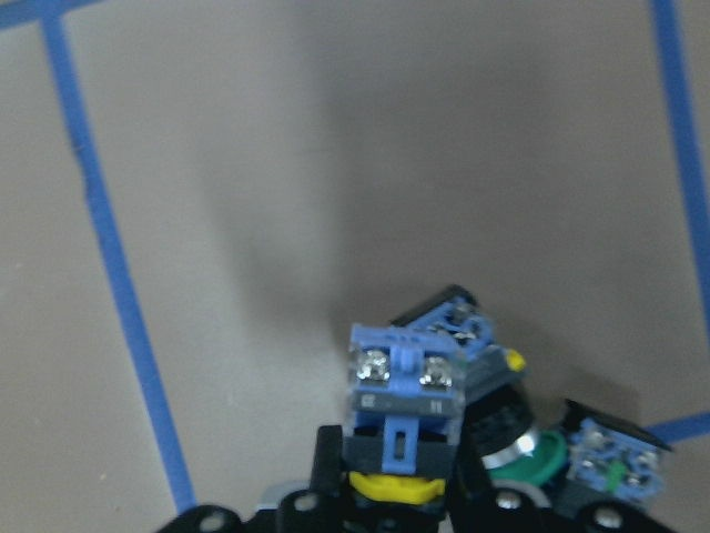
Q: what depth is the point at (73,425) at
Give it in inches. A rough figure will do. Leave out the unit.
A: 10
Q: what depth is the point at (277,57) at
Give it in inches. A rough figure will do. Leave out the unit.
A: 9
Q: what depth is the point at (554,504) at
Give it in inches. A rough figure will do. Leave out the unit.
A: 7
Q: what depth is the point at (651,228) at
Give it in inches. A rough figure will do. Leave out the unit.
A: 9
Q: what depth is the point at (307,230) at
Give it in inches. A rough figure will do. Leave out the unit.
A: 10
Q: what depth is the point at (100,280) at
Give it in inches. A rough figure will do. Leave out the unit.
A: 10
